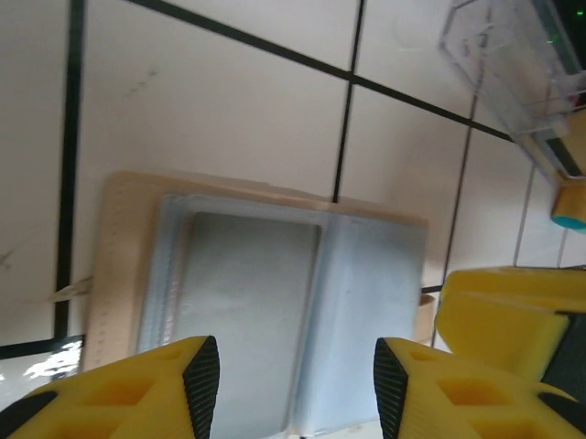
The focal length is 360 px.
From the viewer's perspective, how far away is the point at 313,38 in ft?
0.449

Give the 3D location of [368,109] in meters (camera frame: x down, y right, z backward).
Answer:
(-0.050, 0.034, -0.160)

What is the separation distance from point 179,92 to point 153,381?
0.083m

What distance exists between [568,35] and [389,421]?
21.9cm

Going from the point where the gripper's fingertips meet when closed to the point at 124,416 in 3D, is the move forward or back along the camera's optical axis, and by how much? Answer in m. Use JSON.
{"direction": "back", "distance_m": 0.037}

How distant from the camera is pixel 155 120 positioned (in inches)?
4.27

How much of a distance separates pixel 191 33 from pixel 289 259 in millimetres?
82

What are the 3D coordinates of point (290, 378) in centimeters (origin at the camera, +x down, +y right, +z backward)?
(6.3, 0.0, -14.6)

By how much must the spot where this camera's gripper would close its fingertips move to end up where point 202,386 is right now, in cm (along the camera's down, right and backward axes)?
(0.3, -2.1, 1.3)

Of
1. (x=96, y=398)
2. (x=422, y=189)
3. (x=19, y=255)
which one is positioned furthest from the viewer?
(x=422, y=189)

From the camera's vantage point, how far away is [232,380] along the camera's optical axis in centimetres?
12.9

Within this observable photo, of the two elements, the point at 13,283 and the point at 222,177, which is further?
the point at 222,177

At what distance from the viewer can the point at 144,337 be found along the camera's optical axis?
11.2cm

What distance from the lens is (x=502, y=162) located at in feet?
0.791

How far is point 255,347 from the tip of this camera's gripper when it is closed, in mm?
43

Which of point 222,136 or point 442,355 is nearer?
point 442,355

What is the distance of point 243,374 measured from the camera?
0.431 feet

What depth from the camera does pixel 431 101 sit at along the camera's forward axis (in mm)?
185

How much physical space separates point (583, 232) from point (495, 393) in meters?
0.348

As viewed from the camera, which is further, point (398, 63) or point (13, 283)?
point (398, 63)

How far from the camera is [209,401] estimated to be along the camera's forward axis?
87 millimetres

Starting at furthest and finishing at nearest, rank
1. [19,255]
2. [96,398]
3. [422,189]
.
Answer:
[422,189]
[19,255]
[96,398]

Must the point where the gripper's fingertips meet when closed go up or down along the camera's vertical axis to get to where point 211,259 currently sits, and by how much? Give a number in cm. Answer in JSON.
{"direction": "up", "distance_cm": 2.2}

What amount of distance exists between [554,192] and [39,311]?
0.361 m

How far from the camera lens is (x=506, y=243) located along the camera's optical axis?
0.265 m

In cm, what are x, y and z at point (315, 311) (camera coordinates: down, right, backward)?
(3.7, 1.0, -14.9)

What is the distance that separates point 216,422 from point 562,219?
317 mm
